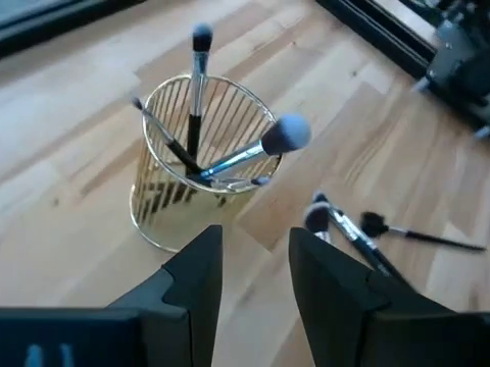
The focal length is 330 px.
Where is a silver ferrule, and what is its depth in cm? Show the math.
Pixel: (251, 153)
Edge pixels: (204, 178), (262, 148)
Apparent size = sqrt((262 - 204)^2 + (178 - 148)^2) = 65 px
Actual size ≈ 3.6 cm
Distance from the camera = focal length * actual size / apparent size = 330 * 3.6 / 65 = 18.3 cm
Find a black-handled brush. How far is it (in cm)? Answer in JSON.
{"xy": [199, 37], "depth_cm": 18.3}
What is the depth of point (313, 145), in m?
0.34
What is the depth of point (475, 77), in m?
0.44
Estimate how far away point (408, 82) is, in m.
0.46
